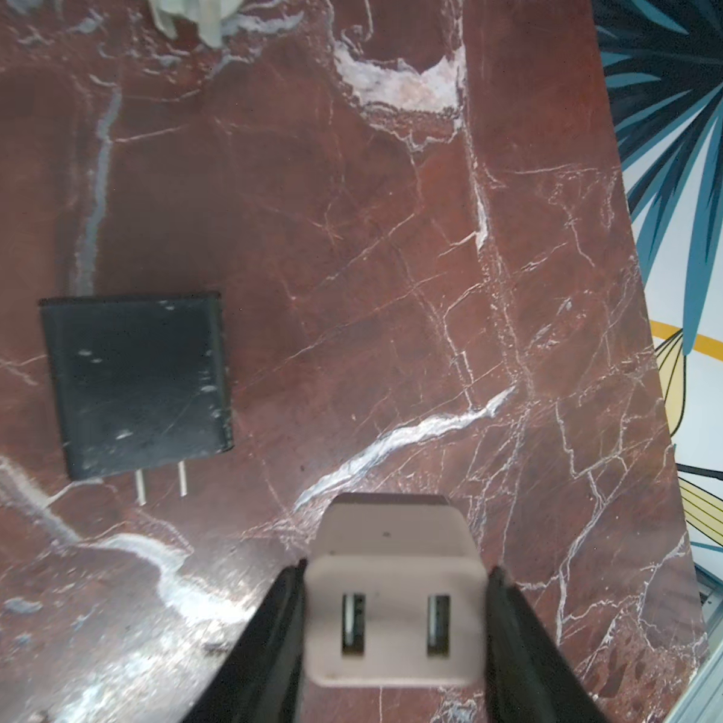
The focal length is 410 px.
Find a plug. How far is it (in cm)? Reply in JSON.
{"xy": [394, 573], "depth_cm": 8.5}
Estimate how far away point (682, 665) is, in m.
0.369
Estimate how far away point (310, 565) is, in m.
0.087
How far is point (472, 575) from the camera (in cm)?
8.6
